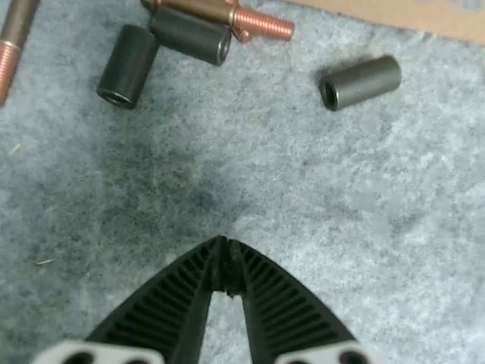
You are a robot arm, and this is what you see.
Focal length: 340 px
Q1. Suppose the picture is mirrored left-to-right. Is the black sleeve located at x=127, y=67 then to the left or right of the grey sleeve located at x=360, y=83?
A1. right

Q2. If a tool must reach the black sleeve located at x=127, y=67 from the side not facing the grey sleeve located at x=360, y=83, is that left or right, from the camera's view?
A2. left

